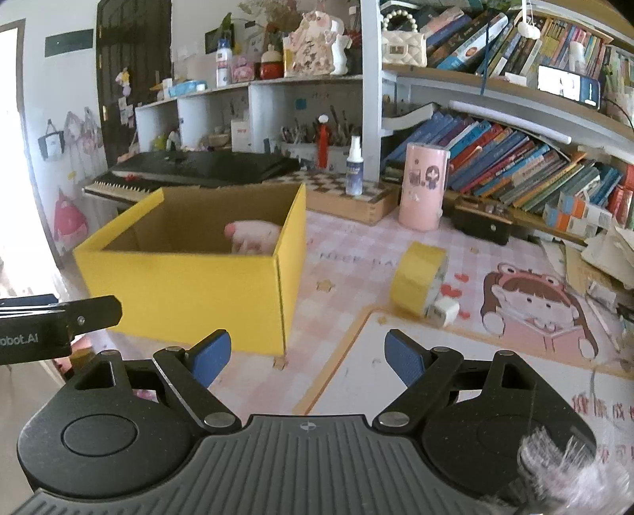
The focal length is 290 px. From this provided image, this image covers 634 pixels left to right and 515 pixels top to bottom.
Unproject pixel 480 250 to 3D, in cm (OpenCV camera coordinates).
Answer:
(31.9, -2.4, 47.7)

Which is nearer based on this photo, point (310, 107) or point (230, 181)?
point (230, 181)

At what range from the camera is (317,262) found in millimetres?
448

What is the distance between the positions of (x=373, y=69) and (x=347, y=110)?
0.365m

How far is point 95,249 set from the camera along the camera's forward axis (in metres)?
0.285

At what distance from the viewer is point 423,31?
0.472 meters

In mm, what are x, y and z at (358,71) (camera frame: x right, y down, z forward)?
(128, -469, 610)

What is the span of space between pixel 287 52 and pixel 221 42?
1.068ft

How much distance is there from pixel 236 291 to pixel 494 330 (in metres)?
0.303

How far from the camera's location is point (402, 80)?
62.8 cm

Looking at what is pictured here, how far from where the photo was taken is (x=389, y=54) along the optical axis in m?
0.515

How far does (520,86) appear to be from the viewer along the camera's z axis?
0.400m

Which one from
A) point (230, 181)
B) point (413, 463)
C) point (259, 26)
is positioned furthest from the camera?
point (259, 26)

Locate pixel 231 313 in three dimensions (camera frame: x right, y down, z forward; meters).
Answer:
(-0.069, 0.046, 0.265)

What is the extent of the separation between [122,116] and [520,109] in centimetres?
227.8

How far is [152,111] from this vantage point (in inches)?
46.97

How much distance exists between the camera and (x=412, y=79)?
60.8cm

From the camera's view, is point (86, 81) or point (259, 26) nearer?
point (259, 26)

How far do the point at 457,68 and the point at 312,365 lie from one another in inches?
26.65

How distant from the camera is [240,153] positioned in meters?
0.872

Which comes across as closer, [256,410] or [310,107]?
[256,410]

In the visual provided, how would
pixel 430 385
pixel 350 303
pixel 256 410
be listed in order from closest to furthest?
1. pixel 430 385
2. pixel 256 410
3. pixel 350 303

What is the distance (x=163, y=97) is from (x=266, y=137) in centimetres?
62.5
